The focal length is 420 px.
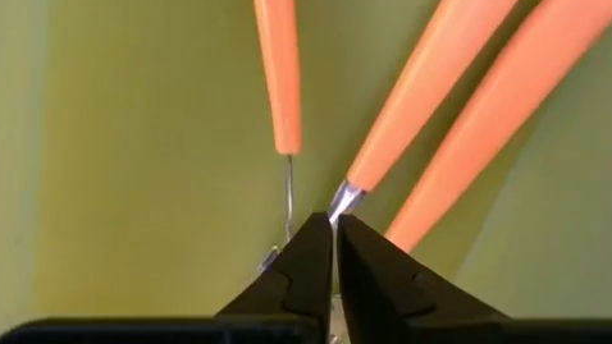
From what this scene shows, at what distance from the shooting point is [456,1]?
0.384 ft

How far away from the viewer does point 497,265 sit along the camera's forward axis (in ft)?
0.544

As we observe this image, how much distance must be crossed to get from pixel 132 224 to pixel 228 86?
67 millimetres

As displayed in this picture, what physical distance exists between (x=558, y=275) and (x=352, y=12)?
0.134m

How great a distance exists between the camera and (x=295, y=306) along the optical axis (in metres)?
0.061

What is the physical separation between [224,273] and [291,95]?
79 millimetres

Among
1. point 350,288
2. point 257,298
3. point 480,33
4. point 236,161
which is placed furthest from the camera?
point 236,161

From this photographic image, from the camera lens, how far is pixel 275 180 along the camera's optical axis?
0.148m

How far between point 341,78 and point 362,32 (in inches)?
0.62

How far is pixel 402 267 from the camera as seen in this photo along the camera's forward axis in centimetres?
7.4

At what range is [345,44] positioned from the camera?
129 millimetres

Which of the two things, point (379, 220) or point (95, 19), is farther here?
point (379, 220)

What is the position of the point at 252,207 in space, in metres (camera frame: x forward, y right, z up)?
(0.153, -0.020, -0.013)

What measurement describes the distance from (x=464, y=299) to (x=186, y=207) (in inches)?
4.43

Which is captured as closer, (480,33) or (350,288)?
(350,288)

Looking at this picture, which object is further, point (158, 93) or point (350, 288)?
point (158, 93)

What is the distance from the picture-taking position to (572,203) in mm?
156

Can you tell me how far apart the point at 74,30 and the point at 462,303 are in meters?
0.129

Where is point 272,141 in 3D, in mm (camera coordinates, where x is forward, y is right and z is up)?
(141, -12, 11)

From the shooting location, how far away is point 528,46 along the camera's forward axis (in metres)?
0.120

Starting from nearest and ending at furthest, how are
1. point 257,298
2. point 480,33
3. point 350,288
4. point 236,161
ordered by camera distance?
point 257,298 < point 350,288 < point 480,33 < point 236,161

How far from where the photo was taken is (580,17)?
0.114 m

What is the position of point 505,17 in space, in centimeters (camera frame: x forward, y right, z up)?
(12.0, 5.8, 4.5)
